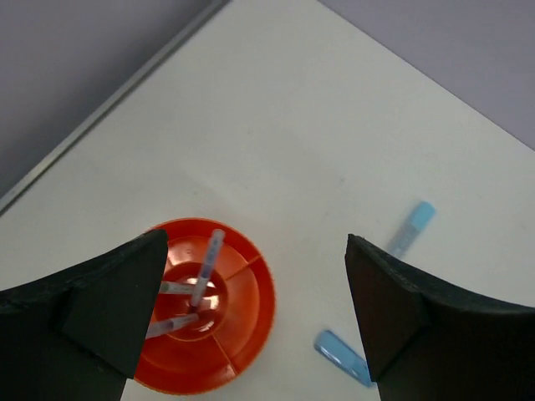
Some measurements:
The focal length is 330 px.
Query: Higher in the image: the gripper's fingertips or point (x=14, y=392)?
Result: The gripper's fingertips
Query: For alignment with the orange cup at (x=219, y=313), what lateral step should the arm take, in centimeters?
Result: Left by 3.7 cm
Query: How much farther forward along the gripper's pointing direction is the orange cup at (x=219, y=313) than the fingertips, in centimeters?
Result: 2.6 cm
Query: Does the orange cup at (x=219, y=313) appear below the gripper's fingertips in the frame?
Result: Yes
